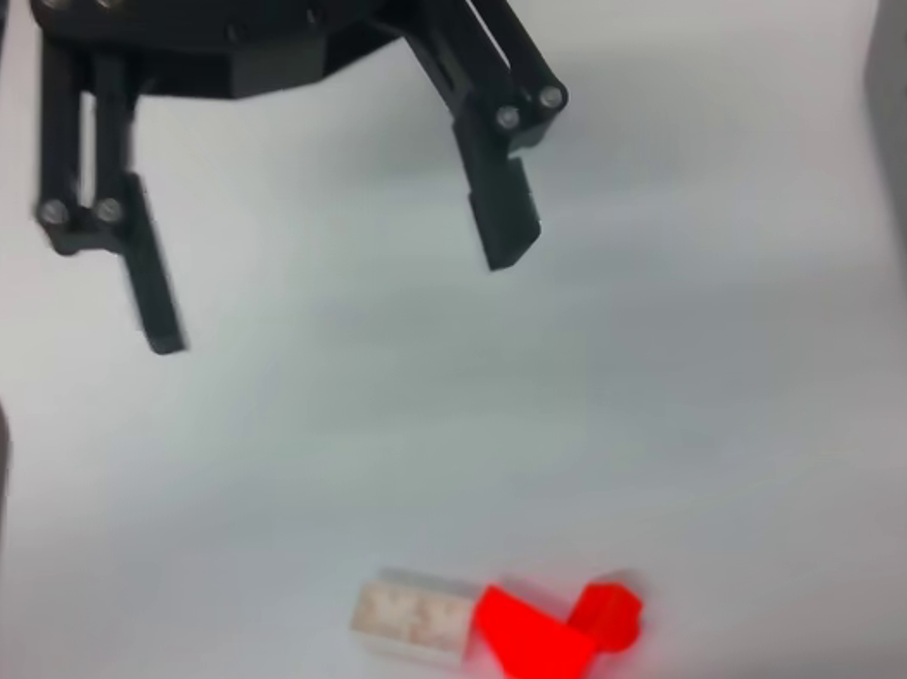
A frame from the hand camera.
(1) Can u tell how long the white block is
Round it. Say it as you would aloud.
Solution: Three centimetres.
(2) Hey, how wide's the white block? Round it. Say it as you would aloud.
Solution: Two centimetres.
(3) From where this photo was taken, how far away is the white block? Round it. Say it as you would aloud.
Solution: Twenty-seven centimetres.
